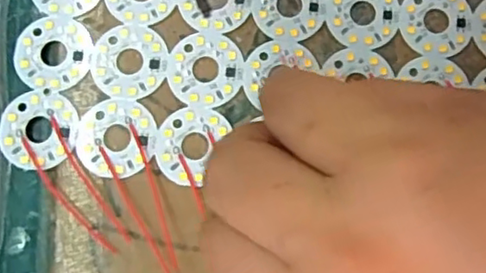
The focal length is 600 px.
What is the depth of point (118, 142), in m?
0.23
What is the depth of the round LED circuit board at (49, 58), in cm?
24.2
